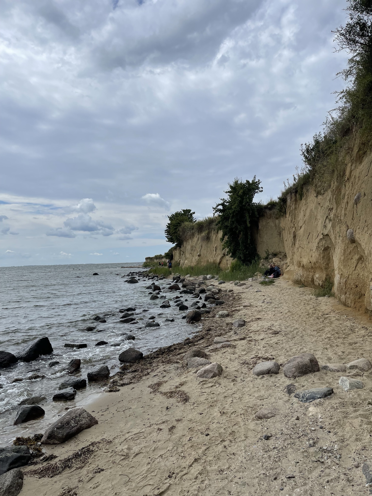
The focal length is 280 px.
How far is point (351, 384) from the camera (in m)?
3.635
